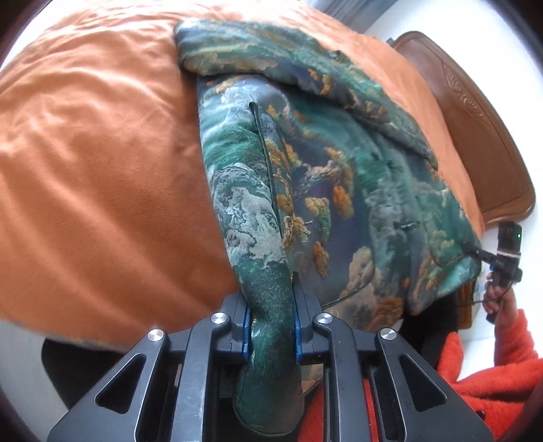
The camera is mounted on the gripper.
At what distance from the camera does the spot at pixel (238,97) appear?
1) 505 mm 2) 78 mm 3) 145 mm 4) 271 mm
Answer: 3
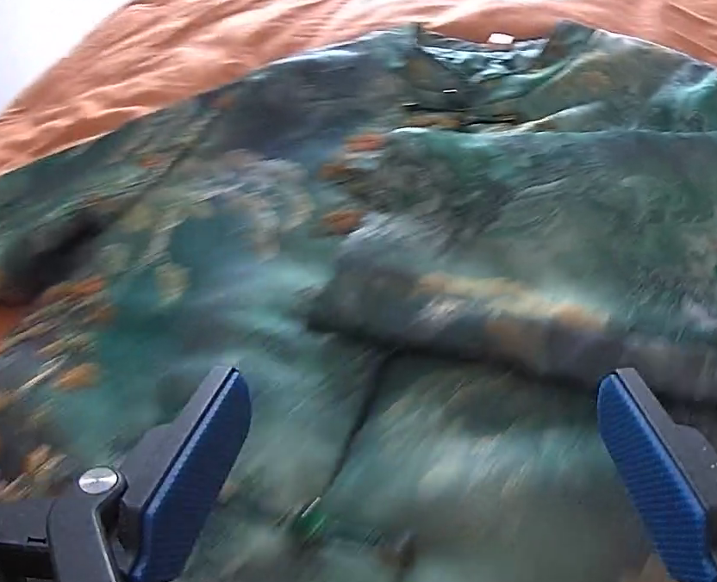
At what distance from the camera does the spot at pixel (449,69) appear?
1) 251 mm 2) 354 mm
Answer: 2
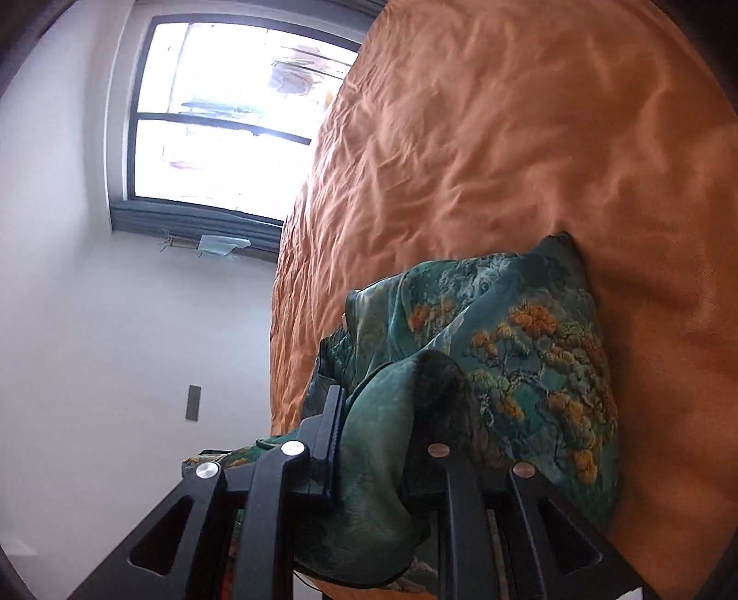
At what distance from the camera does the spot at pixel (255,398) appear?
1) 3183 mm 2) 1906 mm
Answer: 2
